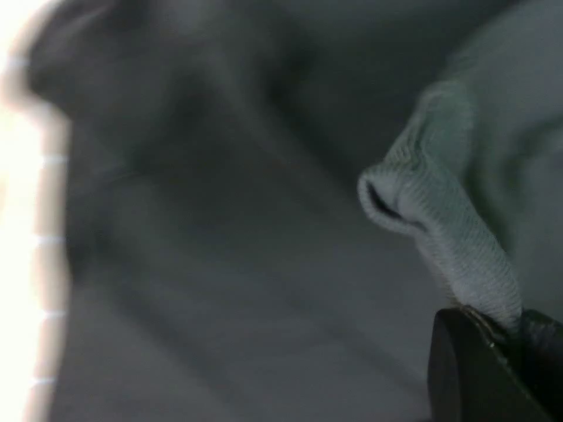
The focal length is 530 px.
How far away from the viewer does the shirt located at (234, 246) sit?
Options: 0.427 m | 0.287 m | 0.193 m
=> 0.287 m
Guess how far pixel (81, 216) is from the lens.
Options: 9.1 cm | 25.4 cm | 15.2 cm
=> 25.4 cm
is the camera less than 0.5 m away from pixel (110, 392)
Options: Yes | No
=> Yes
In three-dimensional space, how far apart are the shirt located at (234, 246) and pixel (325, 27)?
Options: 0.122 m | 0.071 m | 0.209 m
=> 0.122 m
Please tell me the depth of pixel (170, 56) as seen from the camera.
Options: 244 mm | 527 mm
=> 244 mm
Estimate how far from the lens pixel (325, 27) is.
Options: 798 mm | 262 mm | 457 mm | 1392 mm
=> 262 mm
